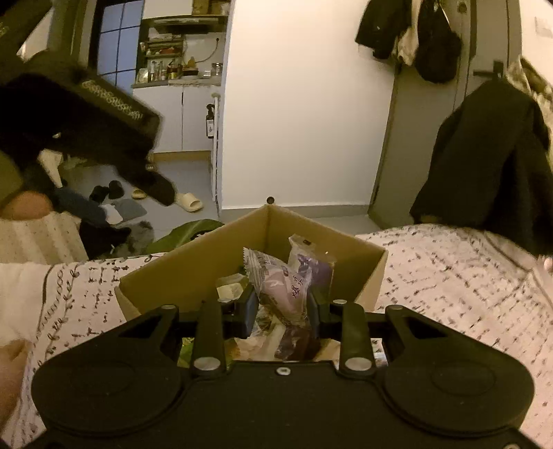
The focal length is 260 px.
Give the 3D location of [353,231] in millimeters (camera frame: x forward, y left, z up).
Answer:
(1419, -390, -21)

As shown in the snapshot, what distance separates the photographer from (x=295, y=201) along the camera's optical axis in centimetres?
144.3

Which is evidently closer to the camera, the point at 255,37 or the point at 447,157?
the point at 447,157

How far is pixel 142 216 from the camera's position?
1307mm

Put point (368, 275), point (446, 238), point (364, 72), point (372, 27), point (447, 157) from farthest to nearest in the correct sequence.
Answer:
point (364, 72)
point (372, 27)
point (447, 157)
point (446, 238)
point (368, 275)

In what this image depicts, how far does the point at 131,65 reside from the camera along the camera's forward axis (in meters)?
1.99

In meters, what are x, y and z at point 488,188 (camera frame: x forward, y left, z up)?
(0.375, -0.391, 0.075)

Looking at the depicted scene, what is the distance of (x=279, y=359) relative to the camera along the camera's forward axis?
0.19 meters

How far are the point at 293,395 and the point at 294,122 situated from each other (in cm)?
129.7

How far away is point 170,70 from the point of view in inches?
80.68

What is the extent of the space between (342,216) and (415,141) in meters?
0.64

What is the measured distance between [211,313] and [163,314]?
0.02 meters

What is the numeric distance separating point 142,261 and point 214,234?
153mm

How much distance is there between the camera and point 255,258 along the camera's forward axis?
147 millimetres

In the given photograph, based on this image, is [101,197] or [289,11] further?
[101,197]

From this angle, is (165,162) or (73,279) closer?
(73,279)

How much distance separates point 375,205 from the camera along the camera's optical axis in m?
1.54

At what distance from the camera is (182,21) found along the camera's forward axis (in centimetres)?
171.7

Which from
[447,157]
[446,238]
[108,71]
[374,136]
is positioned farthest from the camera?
[108,71]

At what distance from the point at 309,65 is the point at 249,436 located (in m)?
1.34

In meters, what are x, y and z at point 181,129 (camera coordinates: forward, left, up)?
(2.120, 0.941, 0.902)

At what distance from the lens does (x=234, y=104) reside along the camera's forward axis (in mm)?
1096

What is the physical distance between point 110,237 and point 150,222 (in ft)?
0.84
